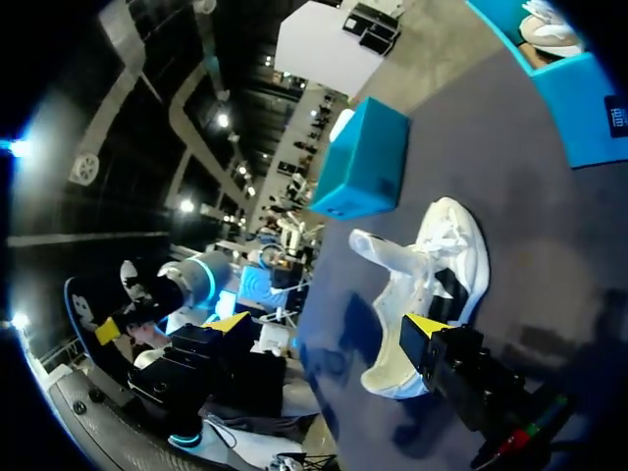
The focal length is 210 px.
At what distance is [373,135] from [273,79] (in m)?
7.242

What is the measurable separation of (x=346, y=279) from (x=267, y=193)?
22.148 feet

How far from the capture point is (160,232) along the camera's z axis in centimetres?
488.4

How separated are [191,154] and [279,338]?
6.131m

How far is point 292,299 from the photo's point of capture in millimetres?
3253

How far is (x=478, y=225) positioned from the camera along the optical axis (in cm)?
24.5

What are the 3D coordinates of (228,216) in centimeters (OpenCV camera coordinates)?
(-354.8, -88.9, 673.4)

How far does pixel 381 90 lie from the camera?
3134 mm

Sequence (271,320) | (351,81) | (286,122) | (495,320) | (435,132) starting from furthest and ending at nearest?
(286,122)
(351,81)
(271,320)
(435,132)
(495,320)

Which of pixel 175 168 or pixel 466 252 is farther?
pixel 175 168

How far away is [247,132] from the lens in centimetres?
638.6

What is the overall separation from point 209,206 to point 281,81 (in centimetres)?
498.8

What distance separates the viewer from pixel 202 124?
510.3cm

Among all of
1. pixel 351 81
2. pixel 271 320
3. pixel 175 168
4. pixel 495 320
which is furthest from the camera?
pixel 175 168

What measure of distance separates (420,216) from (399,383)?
12.28 inches

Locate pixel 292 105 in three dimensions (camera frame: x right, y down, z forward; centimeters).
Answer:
(-121.0, -471.9, 599.6)

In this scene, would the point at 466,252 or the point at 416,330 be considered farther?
the point at 466,252

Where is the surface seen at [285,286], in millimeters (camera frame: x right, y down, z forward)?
(-593, 622, 2789)

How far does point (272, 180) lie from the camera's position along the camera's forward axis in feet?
22.119

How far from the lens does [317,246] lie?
3.654 meters

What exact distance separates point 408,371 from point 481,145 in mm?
363

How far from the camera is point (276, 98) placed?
5.766m

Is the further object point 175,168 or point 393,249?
point 175,168
